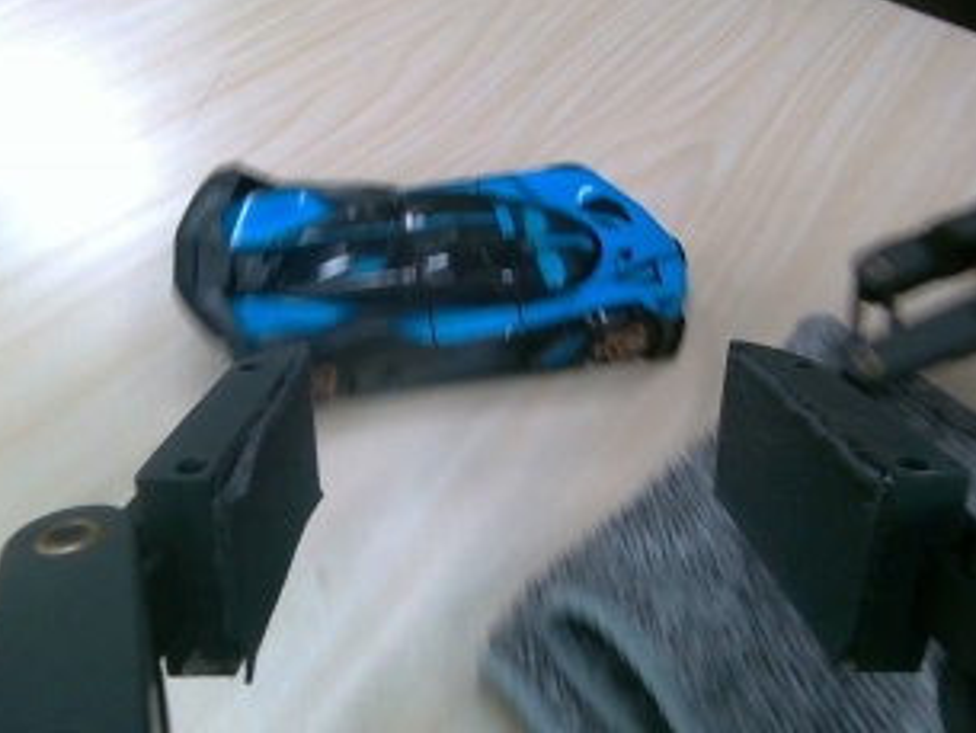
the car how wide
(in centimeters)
6.0 cm.
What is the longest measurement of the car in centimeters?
14.6 cm.
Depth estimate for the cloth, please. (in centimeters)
15.9 cm.
